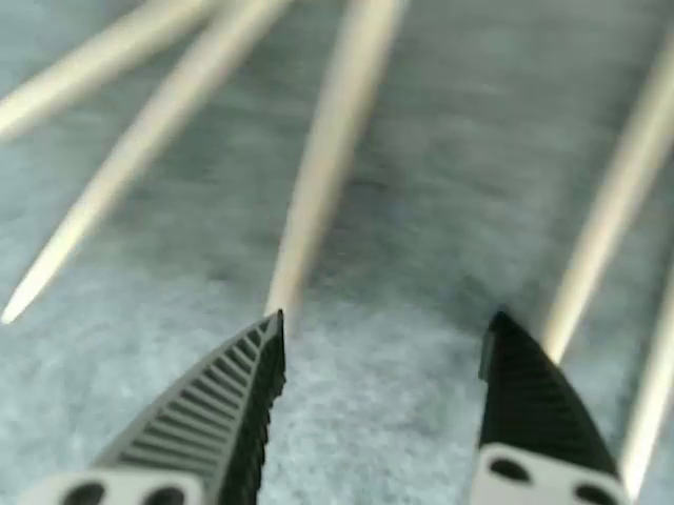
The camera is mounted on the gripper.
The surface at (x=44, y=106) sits 11 centimeters from the camera.
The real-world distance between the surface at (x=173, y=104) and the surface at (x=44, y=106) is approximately 3 centimeters.
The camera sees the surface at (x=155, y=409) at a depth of 9 centimeters.
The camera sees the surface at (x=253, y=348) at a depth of 11 centimeters.
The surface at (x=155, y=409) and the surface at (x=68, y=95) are 7 centimeters apart.
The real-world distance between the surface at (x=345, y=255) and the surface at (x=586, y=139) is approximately 6 centimeters.
